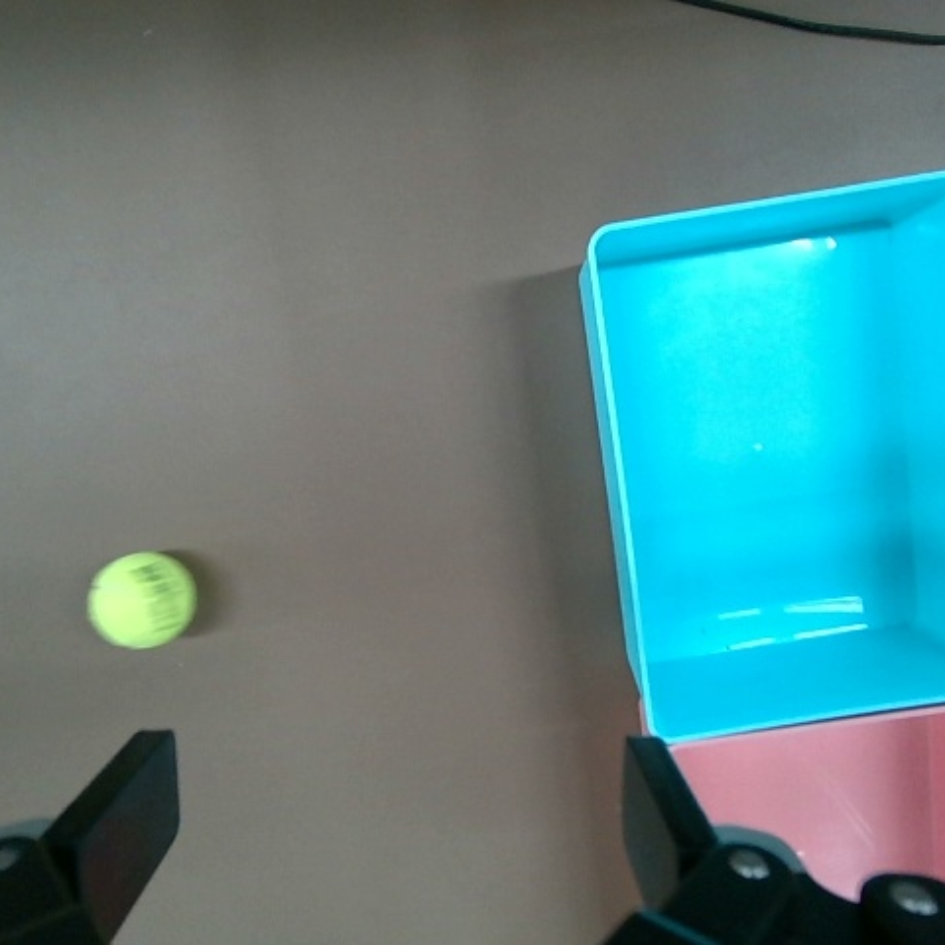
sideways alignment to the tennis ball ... Left by 201mm
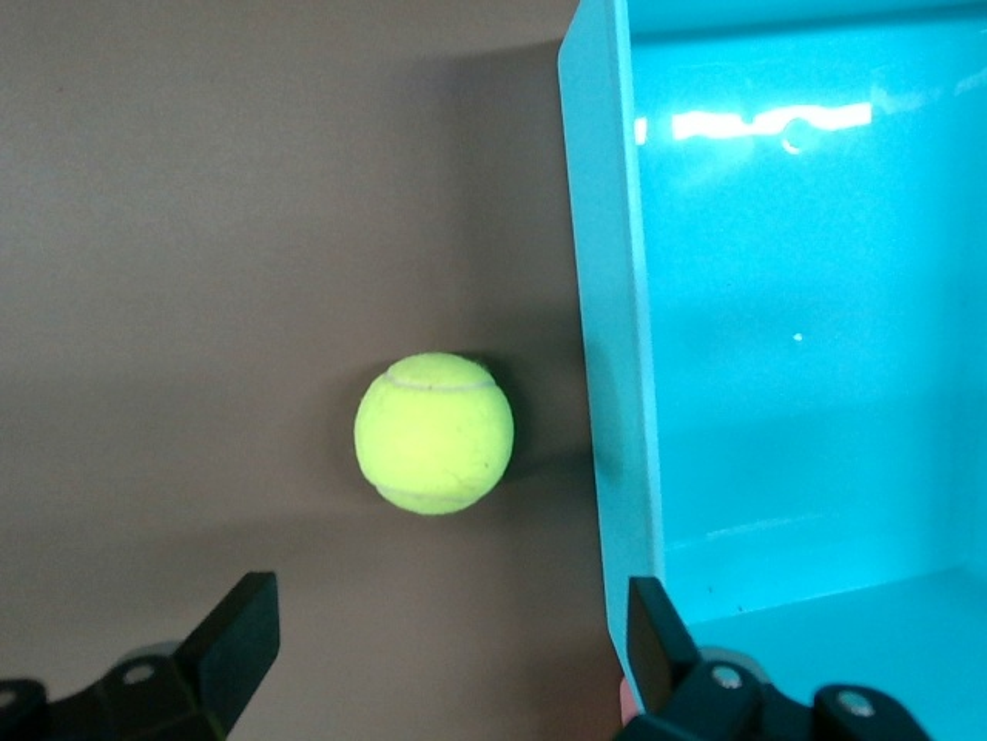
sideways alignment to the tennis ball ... Left by 13mm
